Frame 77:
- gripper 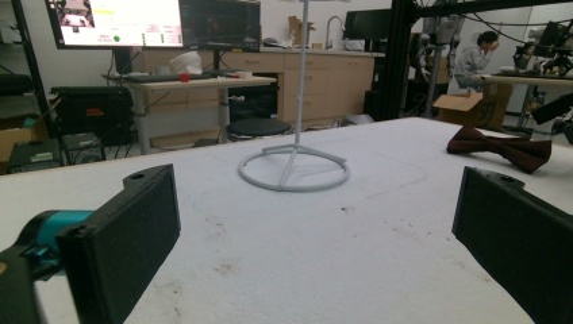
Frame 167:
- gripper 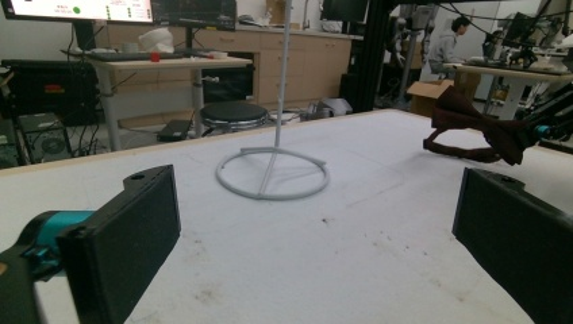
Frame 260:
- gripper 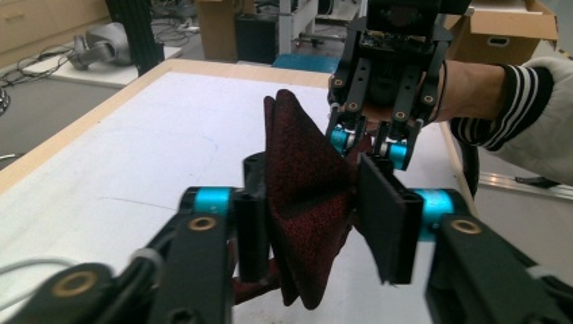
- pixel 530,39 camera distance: 5 ft
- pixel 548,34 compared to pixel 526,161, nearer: Pixel 526,161
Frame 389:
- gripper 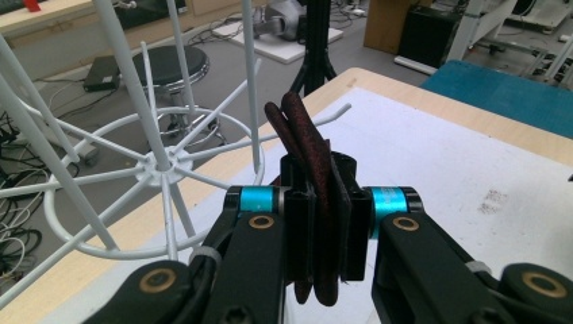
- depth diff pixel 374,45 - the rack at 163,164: 7 ft
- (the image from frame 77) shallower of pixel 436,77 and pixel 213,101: Pixel 213,101
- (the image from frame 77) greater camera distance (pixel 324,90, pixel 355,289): Pixel 324,90
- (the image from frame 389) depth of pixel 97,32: 5 ft
